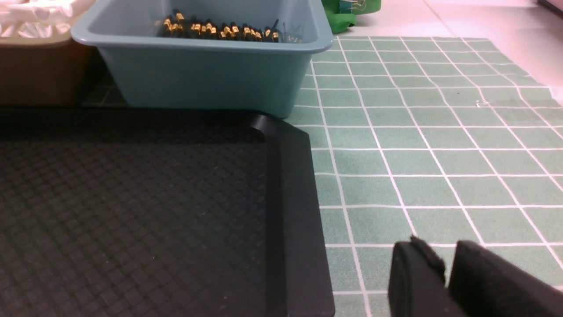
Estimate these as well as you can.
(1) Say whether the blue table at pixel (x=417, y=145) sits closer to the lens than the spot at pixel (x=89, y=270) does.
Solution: no
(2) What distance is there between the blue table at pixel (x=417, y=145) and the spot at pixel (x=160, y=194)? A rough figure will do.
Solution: 242mm
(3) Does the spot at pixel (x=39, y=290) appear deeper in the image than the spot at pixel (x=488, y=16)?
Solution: no
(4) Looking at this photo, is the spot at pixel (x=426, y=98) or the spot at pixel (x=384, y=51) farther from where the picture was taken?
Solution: the spot at pixel (x=384, y=51)
